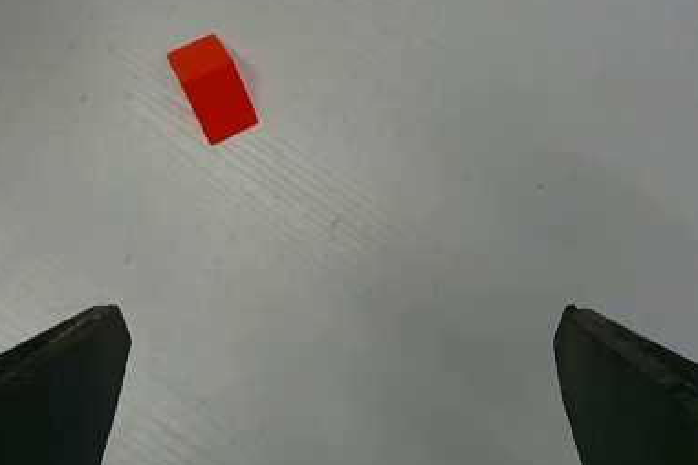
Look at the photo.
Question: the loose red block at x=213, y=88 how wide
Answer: About 2.5 centimeters

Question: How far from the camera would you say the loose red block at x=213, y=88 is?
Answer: About 31.4 centimeters

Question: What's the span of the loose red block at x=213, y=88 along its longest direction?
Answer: About 4.6 centimeters

